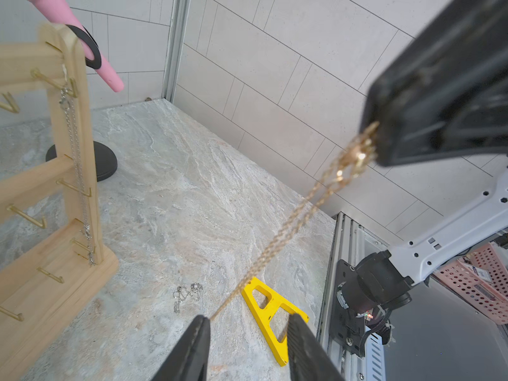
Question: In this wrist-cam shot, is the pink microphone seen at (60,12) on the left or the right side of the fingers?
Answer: left

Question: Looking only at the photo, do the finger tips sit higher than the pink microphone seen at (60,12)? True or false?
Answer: False

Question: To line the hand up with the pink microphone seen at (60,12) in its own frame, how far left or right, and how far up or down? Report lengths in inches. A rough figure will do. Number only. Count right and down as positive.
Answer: -9, -6

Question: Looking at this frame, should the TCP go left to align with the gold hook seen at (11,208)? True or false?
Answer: True

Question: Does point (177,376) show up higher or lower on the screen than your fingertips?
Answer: Lower

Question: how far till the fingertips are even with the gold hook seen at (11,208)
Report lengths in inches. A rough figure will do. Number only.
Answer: 3

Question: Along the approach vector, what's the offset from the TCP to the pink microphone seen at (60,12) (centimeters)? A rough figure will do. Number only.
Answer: 28

